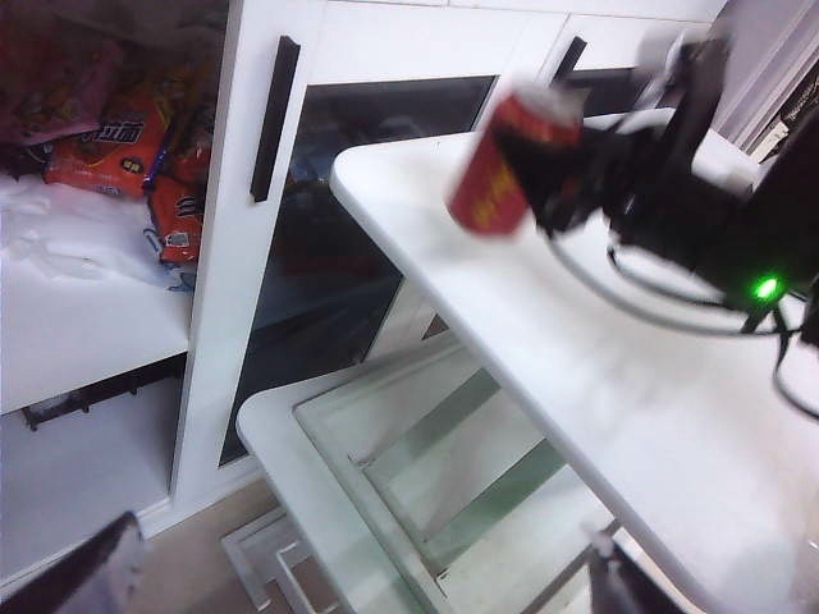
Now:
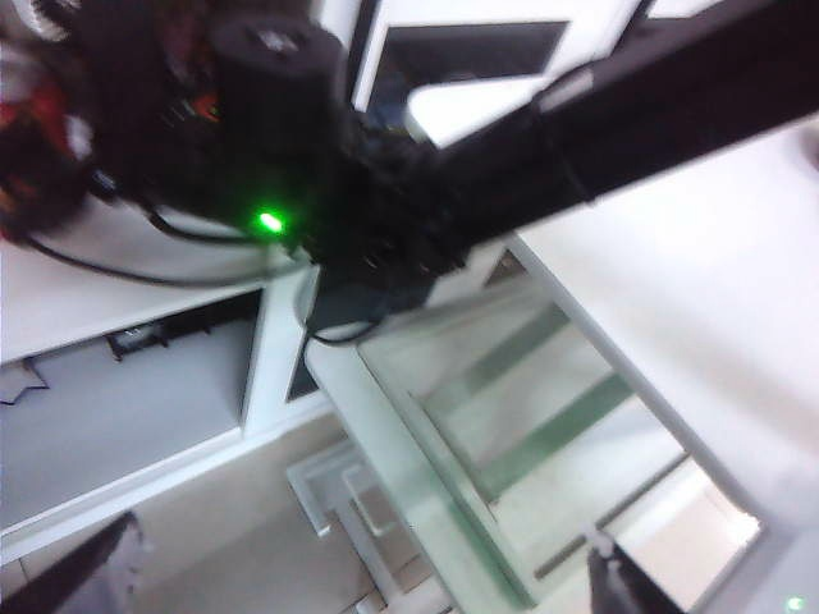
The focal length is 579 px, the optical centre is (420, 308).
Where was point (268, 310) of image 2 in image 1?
[194, 370]
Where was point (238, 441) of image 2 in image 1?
[168, 512]
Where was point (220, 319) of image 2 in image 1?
[148, 378]
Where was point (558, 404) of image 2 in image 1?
[506, 460]
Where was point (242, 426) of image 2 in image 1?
[171, 496]
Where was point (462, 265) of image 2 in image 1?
moved
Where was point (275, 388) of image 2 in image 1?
[204, 454]
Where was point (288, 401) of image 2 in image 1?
[218, 467]
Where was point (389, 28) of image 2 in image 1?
[308, 87]
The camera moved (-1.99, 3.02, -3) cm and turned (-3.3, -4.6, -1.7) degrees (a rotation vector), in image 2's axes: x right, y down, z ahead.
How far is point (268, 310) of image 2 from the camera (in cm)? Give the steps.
Same point in image 1: (194, 370)
Lens distortion: small
Without the rotation = (194, 370) rotated by (3.3, 4.6, 1.7) degrees = (246, 329)
Disparity in x = 246 - 268 = -22 px
Pixels from centre = 246 - 420 = -174 px
Depth = (focal length * move right - pixels from centre * move ahead) / disparity = (579 * (-1.99) - (-174) * (-3)) / (-22) = (-1152.21 - 522) / (-22) = -1674.21 / (-22) = 76.1 cm
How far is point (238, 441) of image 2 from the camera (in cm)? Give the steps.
Same point in image 1: (168, 512)
Lens distortion: small
Without the rotation = (168, 512) rotated by (3.3, 4.6, 1.7) degrees = (220, 463)
Disparity in y = 463 - 441 = 22 px
Pixels from centre = 463 - 308 = 155 px
Depth = (focal length * move down - pixels from centre * move ahead) / disparity = (579 * 3.02 - 155 * (-3)) / 22 = (1748.58 - (-465)) / 22 = 2213.58 / 22 = 100.6 cm
